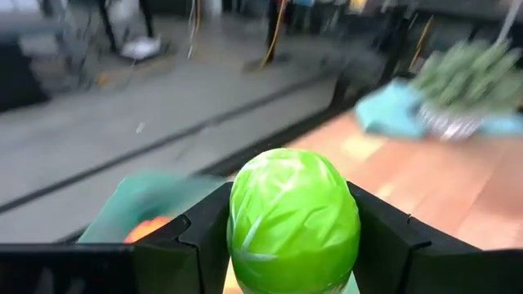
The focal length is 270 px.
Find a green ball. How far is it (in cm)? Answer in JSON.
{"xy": [292, 225], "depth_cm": 6.9}
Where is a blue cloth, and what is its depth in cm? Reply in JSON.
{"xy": [386, 109], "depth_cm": 50.1}
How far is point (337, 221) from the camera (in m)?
0.072
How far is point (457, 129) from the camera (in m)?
0.428
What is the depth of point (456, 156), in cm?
41.5
